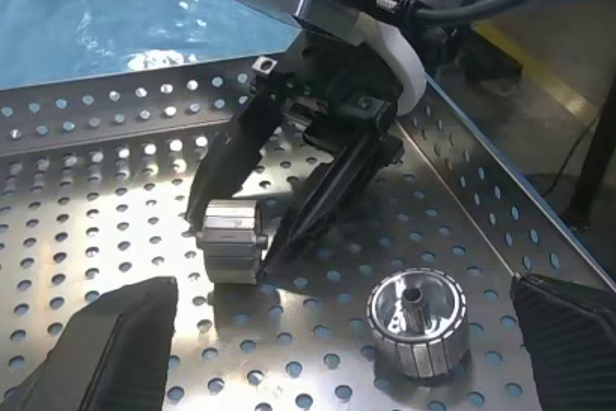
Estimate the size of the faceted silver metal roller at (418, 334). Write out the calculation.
Actual span: about 3.9 cm
Edge pixels: (418, 270), (418, 377)
Apparent span = 377 - 270 = 107 px
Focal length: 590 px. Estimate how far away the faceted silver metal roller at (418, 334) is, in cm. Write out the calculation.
Depth = focal length * actual span / apparent span = 590 * 3.9 / 107 = 21.5 cm
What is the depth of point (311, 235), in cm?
26.2
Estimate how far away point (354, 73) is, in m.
0.26
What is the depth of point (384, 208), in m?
0.28
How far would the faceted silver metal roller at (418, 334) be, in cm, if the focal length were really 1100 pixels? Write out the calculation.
Depth = focal length * actual span / apparent span = 1100 * 3.9 / 107 = 40.1 cm
